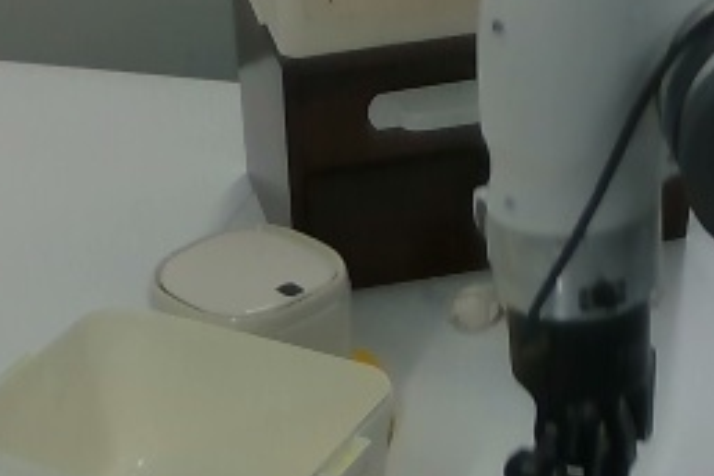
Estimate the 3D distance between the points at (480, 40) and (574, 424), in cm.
21.3
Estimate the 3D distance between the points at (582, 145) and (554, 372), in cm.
13.2
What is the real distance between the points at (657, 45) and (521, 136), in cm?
7.5
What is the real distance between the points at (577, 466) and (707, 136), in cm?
24.1
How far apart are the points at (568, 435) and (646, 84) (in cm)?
19.4
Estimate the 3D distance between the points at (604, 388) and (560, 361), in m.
0.029
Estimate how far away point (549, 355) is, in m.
0.872
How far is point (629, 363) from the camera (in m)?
0.876
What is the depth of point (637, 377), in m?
0.886
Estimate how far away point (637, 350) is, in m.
0.878
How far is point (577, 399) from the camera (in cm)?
88.2
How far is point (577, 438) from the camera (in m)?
0.904
